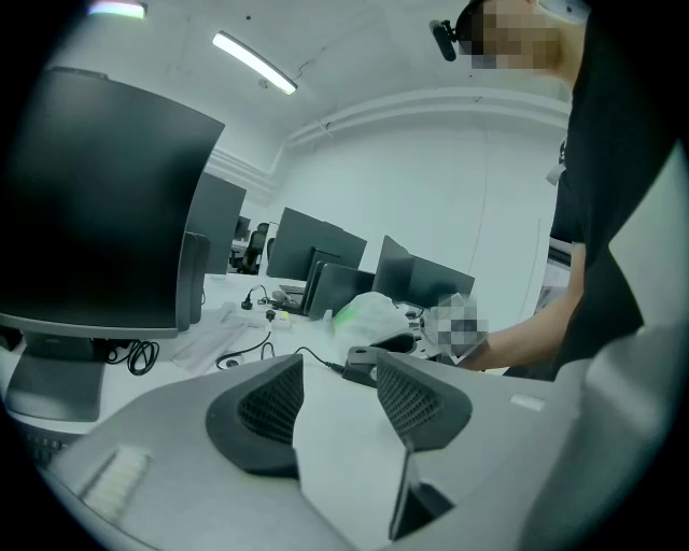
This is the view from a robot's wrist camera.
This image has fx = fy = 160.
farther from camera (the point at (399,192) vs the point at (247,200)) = point at (247,200)
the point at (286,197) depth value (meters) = 2.88
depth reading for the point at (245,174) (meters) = 2.40
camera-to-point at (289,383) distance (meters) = 0.09
